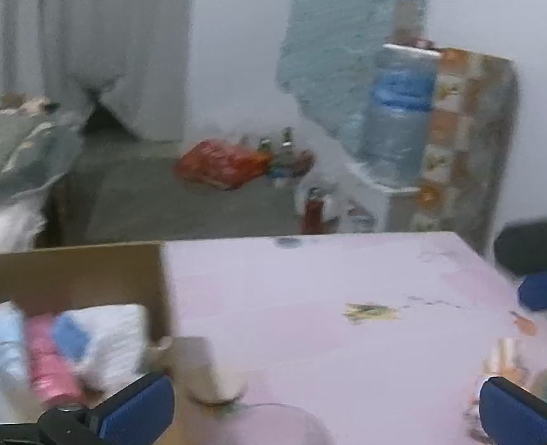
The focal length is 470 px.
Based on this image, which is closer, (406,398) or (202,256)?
(406,398)

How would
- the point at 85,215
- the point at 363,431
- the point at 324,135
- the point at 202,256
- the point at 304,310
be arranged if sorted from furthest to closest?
the point at 324,135
the point at 85,215
the point at 202,256
the point at 304,310
the point at 363,431

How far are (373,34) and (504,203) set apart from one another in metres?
0.943

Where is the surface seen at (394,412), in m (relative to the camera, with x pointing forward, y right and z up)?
(0.387, 0.105, -0.168)

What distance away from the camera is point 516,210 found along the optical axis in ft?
3.669

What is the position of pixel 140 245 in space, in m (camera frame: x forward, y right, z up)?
(0.426, -0.122, -0.019)

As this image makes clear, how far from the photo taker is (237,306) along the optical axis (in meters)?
0.537

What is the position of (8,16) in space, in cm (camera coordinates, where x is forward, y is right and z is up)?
(245.2, -168.9, 131.1)

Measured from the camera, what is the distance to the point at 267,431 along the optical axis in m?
0.366

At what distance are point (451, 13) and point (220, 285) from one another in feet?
3.887

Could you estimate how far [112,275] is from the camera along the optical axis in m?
0.427

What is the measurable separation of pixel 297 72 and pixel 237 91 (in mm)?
413

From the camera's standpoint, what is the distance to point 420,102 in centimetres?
121.0

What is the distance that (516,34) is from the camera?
3.443 feet

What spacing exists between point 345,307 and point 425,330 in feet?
0.322

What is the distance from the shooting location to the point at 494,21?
1118 mm

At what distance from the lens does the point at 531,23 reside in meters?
1.001

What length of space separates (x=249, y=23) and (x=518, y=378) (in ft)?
8.428

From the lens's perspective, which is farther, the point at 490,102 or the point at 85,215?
the point at 85,215

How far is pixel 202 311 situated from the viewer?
52.7cm

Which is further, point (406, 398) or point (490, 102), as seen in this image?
point (490, 102)

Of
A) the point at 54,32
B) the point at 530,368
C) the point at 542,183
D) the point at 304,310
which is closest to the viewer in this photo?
the point at 530,368

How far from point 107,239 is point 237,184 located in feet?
2.509
